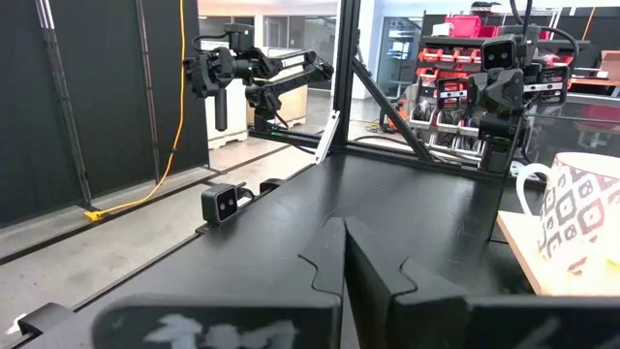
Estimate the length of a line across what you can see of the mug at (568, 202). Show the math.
Real span ≈ 11.6 cm
Endpoints: (568, 152), (568, 270)
Apparent span = 270 − 152 = 118 px
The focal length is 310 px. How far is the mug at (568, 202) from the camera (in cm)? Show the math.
Depth = focal length × real span ÷ apparent span = 310 × 11.6 ÷ 118 = 30.5 cm
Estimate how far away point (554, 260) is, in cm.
31.1
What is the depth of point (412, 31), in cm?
408.4
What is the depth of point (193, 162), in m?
2.703
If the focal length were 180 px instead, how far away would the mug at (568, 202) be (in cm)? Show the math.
Depth = focal length × real span ÷ apparent span = 180 × 11.6 ÷ 118 = 17.7 cm
